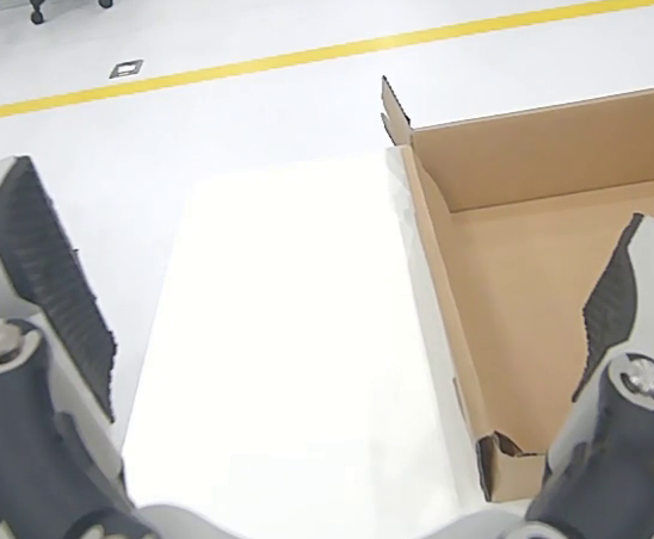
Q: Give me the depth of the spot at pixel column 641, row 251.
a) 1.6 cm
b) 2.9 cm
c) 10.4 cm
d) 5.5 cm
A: c)
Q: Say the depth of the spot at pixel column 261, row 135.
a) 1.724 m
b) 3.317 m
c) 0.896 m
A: a)
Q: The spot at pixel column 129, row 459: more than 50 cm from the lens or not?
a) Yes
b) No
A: b)
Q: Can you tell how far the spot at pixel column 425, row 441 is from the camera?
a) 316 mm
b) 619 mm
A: a)
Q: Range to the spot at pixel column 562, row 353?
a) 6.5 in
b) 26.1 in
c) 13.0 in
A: c)
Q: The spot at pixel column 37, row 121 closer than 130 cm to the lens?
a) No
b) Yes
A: a)
